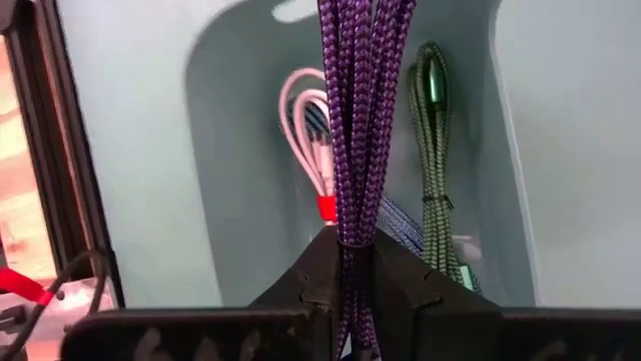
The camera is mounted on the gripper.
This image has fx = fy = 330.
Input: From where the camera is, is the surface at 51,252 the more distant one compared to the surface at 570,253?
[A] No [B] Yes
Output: [B] Yes
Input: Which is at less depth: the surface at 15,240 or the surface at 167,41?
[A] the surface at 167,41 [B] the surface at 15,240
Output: [A] the surface at 167,41
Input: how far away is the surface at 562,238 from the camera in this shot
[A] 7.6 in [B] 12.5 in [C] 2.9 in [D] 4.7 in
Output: [A] 7.6 in
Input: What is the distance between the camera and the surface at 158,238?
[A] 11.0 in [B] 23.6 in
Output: [A] 11.0 in
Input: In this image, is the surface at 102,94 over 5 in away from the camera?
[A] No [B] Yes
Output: [B] Yes
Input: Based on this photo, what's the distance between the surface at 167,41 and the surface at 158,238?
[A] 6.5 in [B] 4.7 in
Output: [A] 6.5 in
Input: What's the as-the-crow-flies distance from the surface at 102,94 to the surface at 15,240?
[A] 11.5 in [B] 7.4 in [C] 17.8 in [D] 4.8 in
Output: [B] 7.4 in
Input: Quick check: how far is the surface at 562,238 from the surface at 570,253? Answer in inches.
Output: 0.4 in
